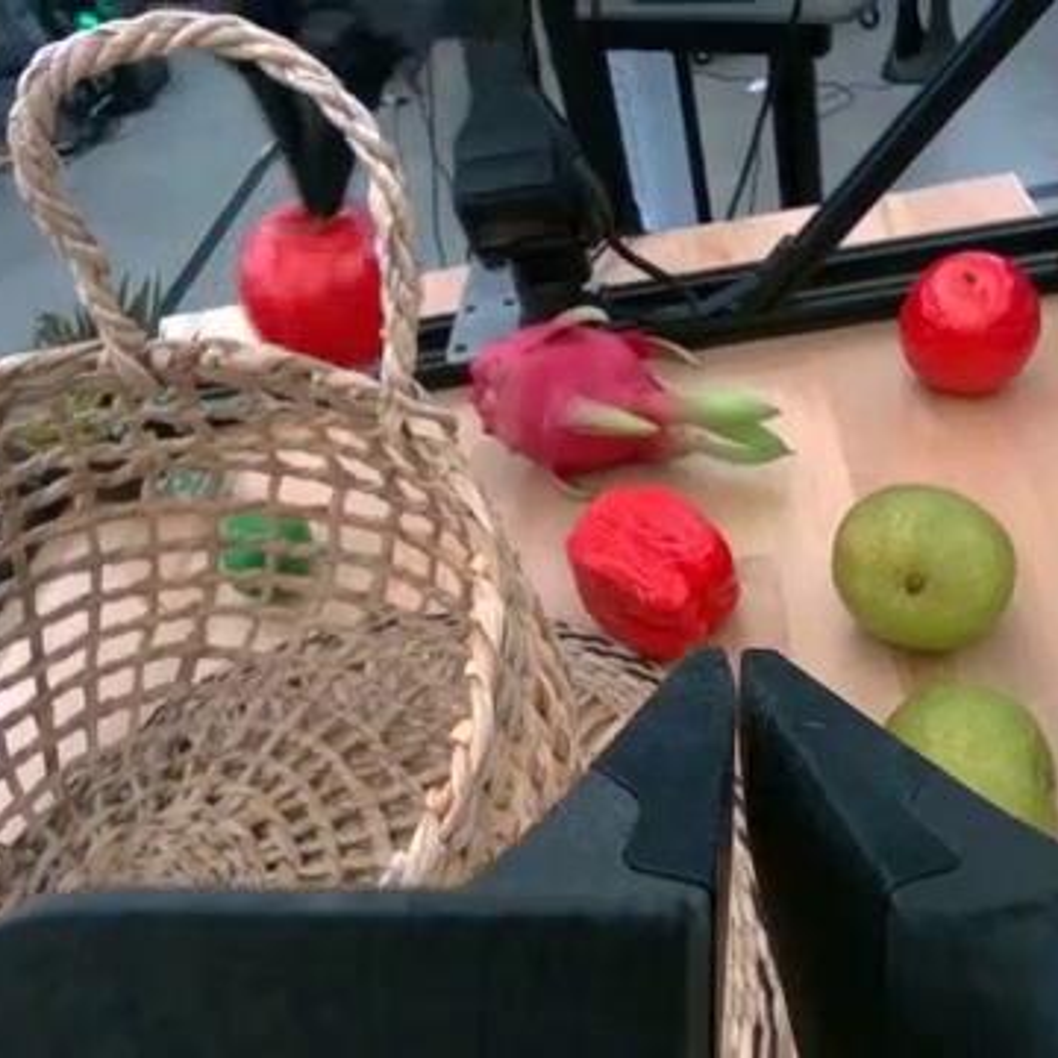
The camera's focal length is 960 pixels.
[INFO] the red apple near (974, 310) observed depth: 538 mm
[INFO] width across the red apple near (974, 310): 77 mm
